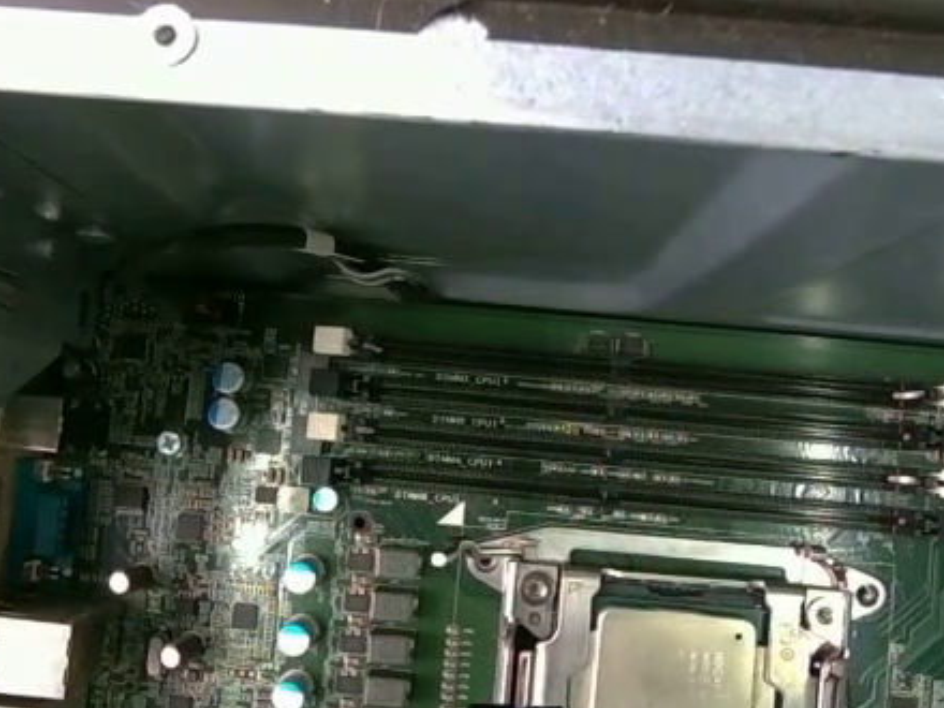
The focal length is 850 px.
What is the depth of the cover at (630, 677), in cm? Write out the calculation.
Actual span ≈ 8.2 cm
Opposite edges: (496, 668), (841, 693)
Span in the image = √((841 - 496)² + (693 - 668)²) = 346 px
Depth = focal length · actual span / span in the image = 850 · 8.2 / 346 = 20.1 cm
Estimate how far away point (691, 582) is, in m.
0.206
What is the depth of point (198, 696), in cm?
21.2
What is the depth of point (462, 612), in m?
0.211
